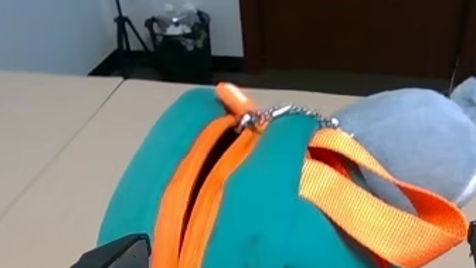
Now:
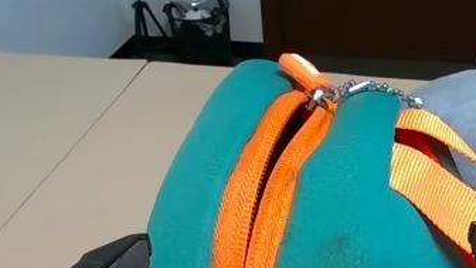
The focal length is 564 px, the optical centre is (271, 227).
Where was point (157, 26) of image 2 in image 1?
[139, 40]
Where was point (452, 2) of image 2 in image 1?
[425, 18]
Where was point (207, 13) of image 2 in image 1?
[188, 28]
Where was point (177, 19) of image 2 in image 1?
[159, 33]
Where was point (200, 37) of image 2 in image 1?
[181, 52]
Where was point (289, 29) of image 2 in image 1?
[269, 44]
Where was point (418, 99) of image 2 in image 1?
[335, 120]
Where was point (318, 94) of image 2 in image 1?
[245, 118]
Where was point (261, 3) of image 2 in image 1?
[241, 19]
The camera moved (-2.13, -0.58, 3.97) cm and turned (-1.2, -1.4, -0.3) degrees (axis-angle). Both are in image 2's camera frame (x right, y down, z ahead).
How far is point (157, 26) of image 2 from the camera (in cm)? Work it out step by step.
Match in image 1: (139, 40)
Lens distortion: small
Without the rotation = (139, 40) rotated by (1.2, 1.4, 0.3) degrees = (154, 27)
Shift in x = 154 - 157 = -3 px, too small to triangulate
Depth ≈ 244.5 cm
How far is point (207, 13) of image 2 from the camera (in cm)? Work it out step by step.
Match in image 1: (188, 28)
Lens distortion: small
Without the rotation = (188, 28) rotated by (1.2, 1.4, 0.3) degrees = (203, 15)
Shift in x = 203 - 207 = -4 px, too small to triangulate
Depth ≈ 226.5 cm
